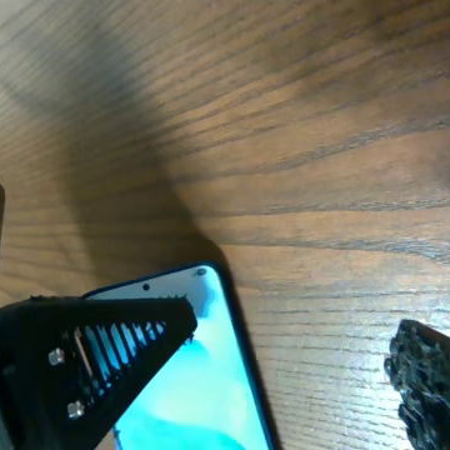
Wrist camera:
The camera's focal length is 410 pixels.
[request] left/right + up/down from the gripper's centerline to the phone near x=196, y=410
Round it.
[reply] Jog 1 centimeter right and 10 centimeters down.
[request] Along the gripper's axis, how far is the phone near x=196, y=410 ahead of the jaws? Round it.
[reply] About 8 centimeters along the axis.
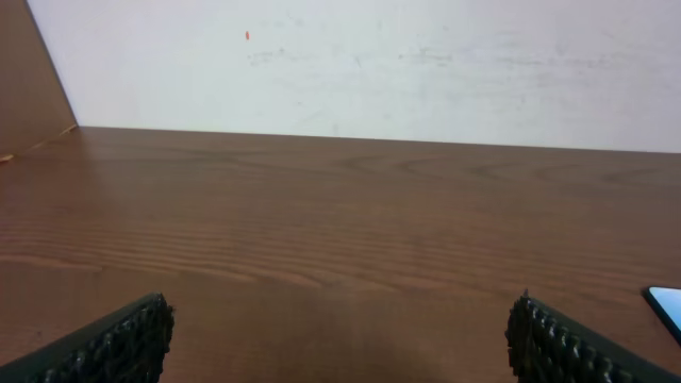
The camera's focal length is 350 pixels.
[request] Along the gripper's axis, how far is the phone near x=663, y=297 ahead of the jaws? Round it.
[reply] About 16 centimeters along the axis.
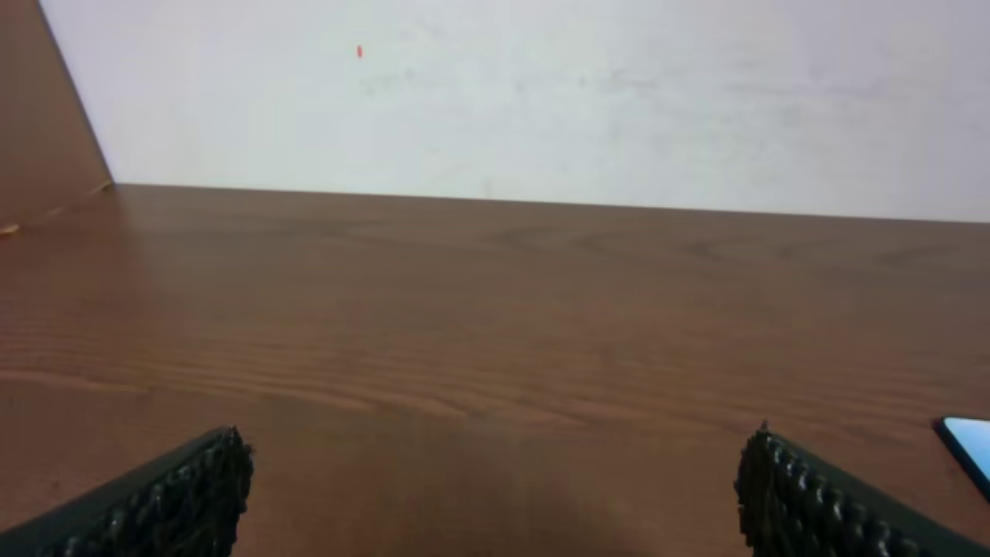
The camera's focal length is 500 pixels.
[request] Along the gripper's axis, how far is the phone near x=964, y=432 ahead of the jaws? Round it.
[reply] About 16 centimeters along the axis.
